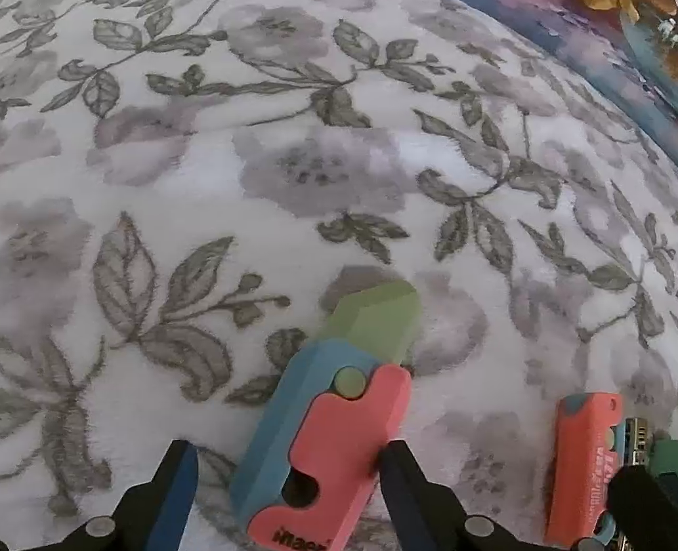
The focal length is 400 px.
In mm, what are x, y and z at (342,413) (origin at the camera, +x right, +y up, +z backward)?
(1, -42, -117)

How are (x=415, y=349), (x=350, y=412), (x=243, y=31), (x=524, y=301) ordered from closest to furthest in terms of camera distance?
(x=350, y=412) < (x=415, y=349) < (x=524, y=301) < (x=243, y=31)

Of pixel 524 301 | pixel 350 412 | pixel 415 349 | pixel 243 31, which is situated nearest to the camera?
pixel 350 412

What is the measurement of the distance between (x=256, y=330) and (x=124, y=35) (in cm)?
20.6

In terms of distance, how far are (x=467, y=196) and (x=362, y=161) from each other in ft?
0.175

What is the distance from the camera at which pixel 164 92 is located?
17.7 cm

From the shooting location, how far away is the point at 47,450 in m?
0.107

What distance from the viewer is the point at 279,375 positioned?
138 mm

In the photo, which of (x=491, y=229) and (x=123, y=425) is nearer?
(x=123, y=425)

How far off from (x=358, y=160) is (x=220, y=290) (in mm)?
86

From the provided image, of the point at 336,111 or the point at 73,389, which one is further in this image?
the point at 336,111

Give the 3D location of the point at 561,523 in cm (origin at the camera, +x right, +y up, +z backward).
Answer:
(9.8, -9.7, -12.7)

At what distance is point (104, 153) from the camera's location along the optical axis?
155 mm

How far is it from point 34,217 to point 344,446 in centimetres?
15.7

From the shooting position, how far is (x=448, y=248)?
6.84 inches

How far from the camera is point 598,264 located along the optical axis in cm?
19.7

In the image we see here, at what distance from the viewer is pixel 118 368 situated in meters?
0.125

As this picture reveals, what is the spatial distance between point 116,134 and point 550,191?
0.226 meters

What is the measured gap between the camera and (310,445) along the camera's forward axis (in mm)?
112

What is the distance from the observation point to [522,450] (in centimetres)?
14.8

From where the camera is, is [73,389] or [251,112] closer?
[73,389]

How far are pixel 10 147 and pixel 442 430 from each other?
0.242m

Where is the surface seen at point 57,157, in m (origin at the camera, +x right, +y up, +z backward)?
(-0.127, 0.062, -0.150)
